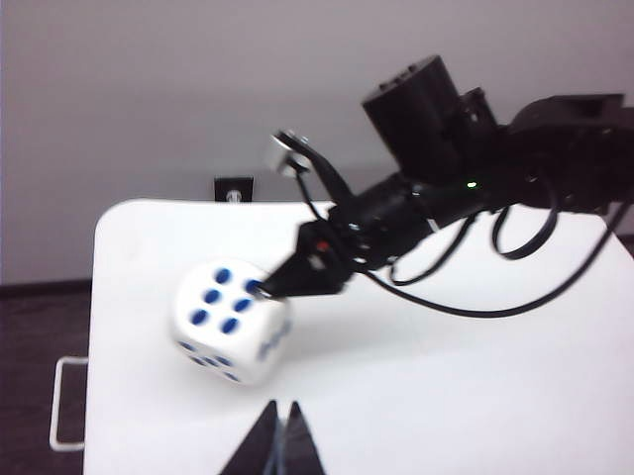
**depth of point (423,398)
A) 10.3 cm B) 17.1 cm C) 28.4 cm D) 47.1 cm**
D) 47.1 cm

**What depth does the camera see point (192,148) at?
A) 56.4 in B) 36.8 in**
B) 36.8 in

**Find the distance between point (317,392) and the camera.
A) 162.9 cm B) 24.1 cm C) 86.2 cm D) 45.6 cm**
D) 45.6 cm

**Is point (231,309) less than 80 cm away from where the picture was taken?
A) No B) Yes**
B) Yes

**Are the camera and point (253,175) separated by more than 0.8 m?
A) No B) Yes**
B) Yes

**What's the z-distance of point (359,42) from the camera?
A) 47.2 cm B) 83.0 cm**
B) 83.0 cm

